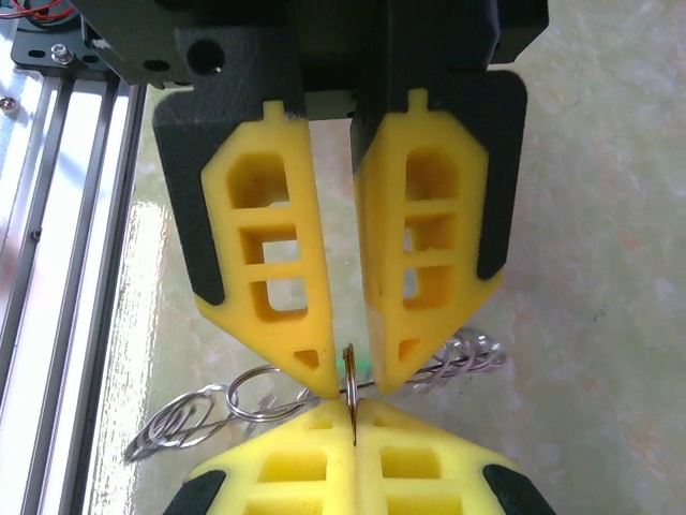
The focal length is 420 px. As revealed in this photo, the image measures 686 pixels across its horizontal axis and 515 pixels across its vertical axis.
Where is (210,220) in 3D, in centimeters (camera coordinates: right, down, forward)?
(-2.4, -0.7, 7.5)

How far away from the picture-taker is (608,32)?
401 millimetres

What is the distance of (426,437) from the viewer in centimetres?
7.3

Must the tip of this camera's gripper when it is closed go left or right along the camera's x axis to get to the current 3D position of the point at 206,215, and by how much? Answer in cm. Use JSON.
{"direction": "left", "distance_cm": 2.7}

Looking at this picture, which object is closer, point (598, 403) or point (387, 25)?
point (387, 25)

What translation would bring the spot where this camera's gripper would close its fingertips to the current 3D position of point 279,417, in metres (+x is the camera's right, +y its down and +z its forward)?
(-0.042, 0.059, 0.157)

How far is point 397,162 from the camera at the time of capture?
0.077 metres

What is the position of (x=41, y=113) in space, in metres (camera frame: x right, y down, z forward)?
(-0.212, -0.101, 0.287)

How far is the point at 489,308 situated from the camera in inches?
11.57

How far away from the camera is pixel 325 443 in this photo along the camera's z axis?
7.2 cm

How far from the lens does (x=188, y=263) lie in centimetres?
7.8

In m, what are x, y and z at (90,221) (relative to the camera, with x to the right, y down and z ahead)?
(-0.168, -0.024, 0.272)

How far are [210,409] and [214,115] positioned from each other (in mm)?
218

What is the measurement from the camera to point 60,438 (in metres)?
0.233

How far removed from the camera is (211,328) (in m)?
0.261

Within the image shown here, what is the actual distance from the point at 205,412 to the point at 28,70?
271 millimetres

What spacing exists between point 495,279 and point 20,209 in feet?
0.991

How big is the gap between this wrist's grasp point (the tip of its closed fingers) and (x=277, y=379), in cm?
17.5

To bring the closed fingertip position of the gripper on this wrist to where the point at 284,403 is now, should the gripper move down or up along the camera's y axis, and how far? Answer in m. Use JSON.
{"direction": "down", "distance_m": 0.052}

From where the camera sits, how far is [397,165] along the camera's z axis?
78mm

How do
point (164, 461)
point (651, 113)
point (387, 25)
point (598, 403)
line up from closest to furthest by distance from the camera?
point (387, 25) < point (164, 461) < point (598, 403) < point (651, 113)

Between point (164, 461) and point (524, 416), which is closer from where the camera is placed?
point (164, 461)

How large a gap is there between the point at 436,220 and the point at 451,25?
35 mm

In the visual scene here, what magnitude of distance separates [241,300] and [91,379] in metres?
0.220

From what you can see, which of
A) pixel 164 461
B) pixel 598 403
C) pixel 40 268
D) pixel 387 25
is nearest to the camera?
pixel 387 25

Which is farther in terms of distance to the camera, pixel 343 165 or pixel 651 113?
pixel 651 113
